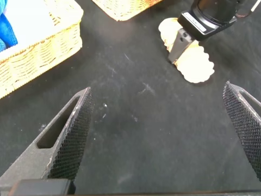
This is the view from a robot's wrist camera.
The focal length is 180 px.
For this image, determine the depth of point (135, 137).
10.1 inches.
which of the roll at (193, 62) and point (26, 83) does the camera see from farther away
The roll at (193, 62).
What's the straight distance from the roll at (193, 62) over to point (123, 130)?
6.9 inches.
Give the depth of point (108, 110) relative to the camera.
10.4 inches.
